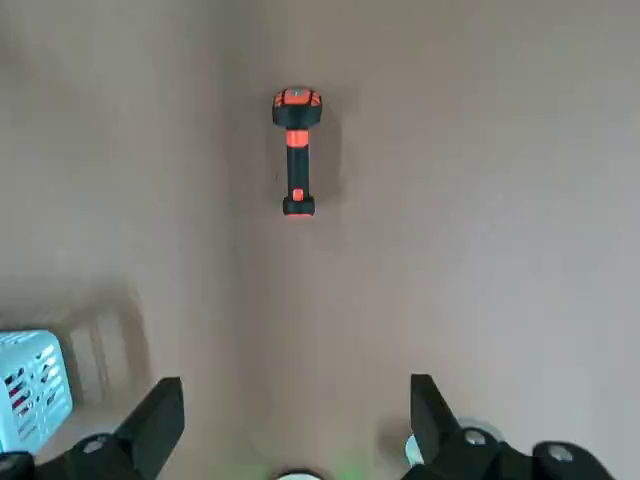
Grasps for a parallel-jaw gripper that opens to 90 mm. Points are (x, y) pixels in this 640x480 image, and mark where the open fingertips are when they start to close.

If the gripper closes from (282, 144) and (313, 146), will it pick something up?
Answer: Yes

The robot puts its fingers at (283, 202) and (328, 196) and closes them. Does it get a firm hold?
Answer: No

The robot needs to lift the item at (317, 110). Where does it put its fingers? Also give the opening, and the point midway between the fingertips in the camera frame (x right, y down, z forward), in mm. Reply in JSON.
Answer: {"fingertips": [[281, 153], [315, 153]], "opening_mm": 51, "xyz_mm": [-34, -130, 573]}

